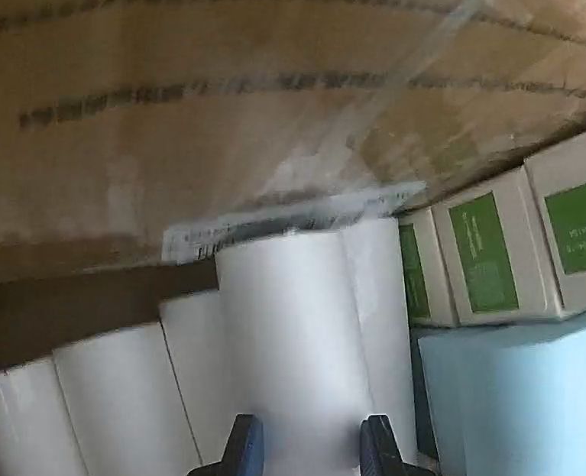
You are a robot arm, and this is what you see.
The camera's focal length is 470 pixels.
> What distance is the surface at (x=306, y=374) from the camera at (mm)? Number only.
123
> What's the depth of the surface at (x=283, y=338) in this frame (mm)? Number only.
125
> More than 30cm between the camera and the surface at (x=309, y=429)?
no
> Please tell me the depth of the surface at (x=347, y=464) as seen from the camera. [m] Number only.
0.119
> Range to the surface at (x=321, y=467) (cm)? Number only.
11.8
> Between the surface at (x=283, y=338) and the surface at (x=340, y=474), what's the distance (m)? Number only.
0.042
